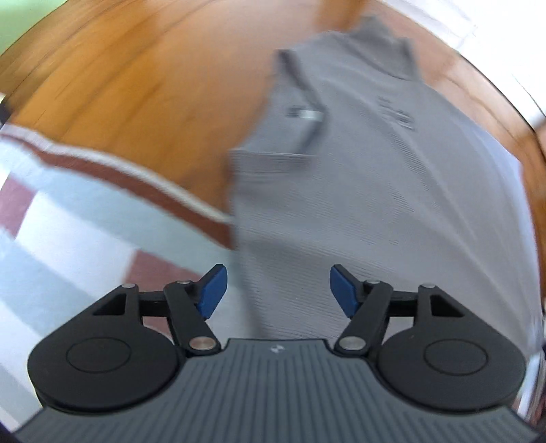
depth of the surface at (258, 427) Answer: Looks like 4 cm.
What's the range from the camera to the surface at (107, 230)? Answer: 21 cm from the camera.
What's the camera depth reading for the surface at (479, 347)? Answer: The depth is 5 cm.
